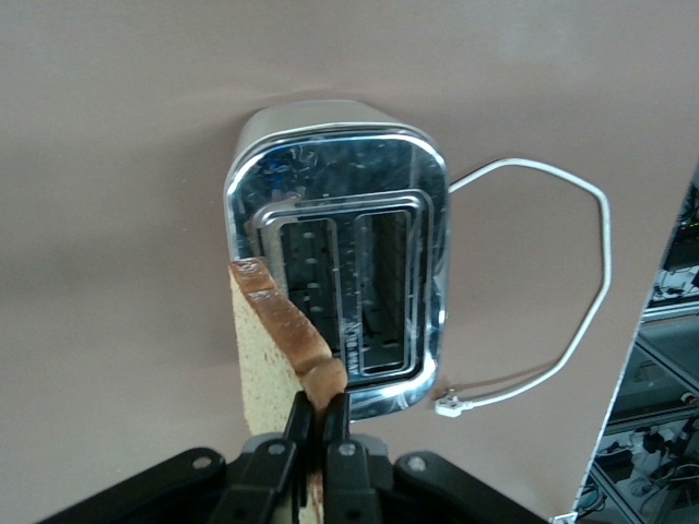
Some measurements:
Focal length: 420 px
what is distance of the spot at (411, 142) to the camera
I need it in inches. Round it.
roughly 11 inches
Is it the slice at (267, 349) or the spot at (540, 366) that's closer to the camera?
the slice at (267, 349)
I want to know how far the spot at (659, 142) is from the camera. I need it in inches. Round it.
roughly 20 inches
Estimate the camera's range to the spot at (382, 239). I need it in inches. Round it.
roughly 14 inches
closer to camera: the spot at (553, 271) or the spot at (315, 131)?
the spot at (315, 131)
Quick one: depth of the spot at (419, 47)? I need it in inches. Round it.
roughly 16 inches
